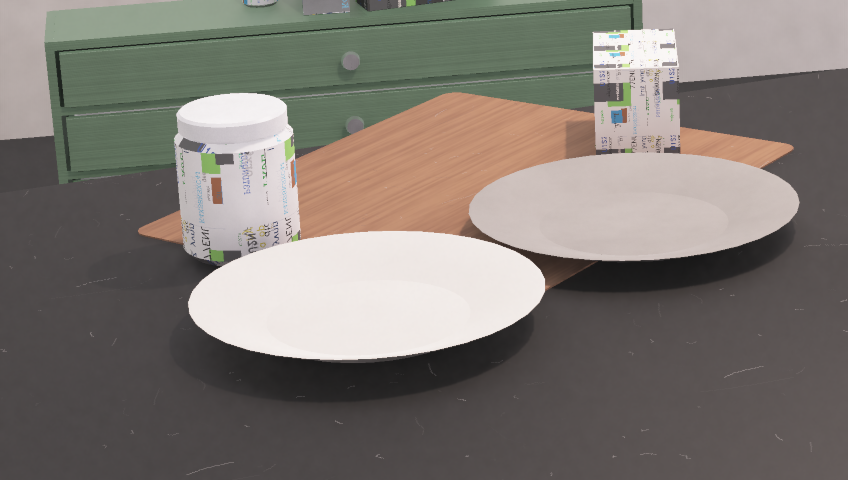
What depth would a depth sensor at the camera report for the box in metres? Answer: about 1.97 m
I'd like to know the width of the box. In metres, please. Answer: about 0.06 m
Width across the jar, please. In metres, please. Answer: about 0.08 m
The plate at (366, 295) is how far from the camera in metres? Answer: about 1.73 m
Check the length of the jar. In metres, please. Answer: about 0.12 m
